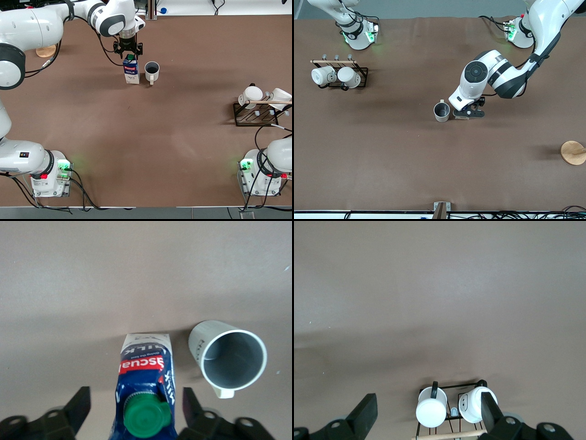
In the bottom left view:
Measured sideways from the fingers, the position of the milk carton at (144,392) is 0.8cm right.
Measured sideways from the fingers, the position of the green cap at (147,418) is 1.0cm right.
